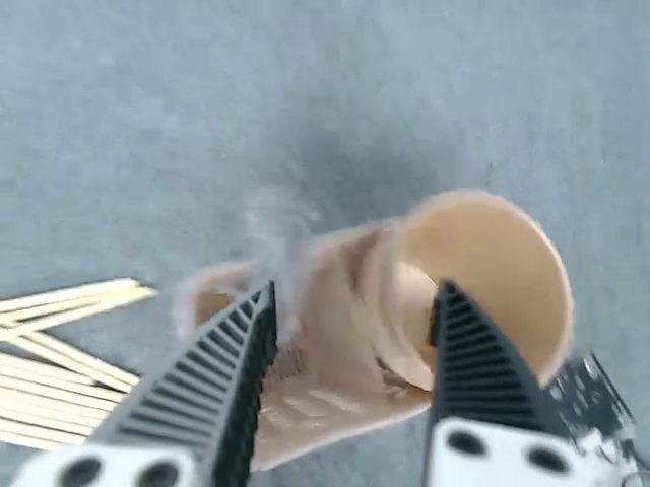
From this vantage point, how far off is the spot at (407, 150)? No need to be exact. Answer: 13 inches
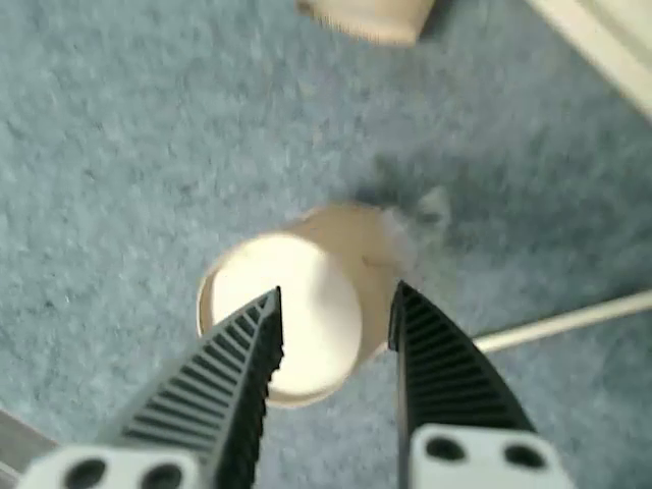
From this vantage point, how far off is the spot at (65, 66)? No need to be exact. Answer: 10 inches
